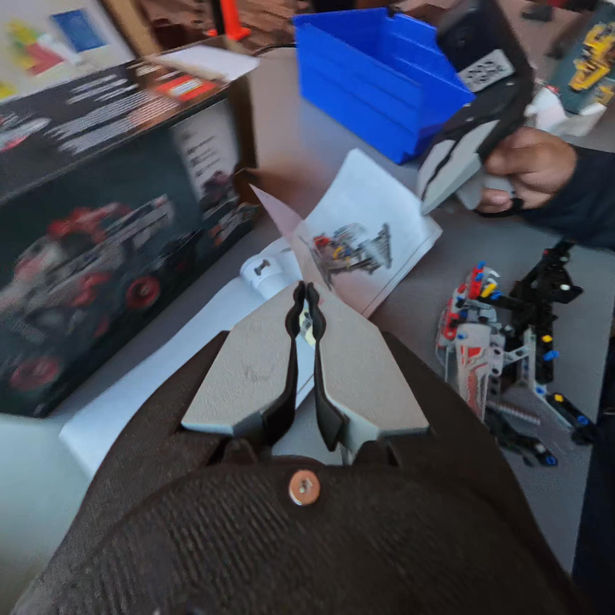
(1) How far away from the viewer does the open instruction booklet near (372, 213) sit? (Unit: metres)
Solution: 0.278 metres
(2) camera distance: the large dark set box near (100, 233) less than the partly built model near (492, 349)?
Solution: yep
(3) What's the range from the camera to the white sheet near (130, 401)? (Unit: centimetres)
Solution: 20.8 centimetres
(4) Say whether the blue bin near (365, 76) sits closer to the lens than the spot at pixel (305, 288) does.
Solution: nope
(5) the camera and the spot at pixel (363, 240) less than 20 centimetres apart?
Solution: nope
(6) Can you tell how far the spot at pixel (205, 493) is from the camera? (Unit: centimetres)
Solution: 4.9 centimetres
